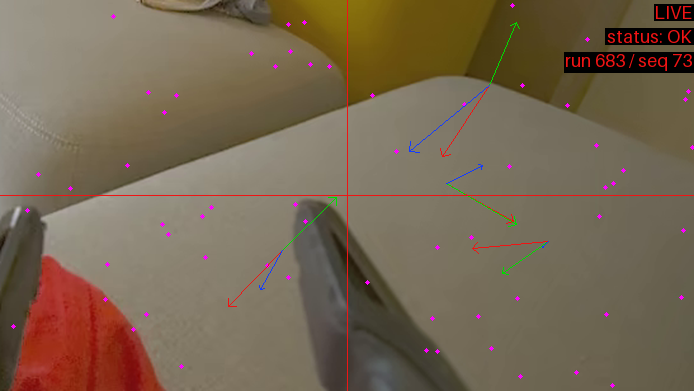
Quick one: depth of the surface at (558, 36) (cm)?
about 108.3 centimetres
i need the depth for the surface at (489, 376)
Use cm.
about 48.5 centimetres
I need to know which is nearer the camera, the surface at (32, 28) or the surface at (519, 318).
the surface at (519, 318)
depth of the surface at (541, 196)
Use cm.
about 70.9 centimetres
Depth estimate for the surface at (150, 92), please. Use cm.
about 69.9 centimetres
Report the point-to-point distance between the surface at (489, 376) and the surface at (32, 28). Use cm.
about 67.1 centimetres
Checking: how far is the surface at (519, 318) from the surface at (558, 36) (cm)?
about 66.8 centimetres
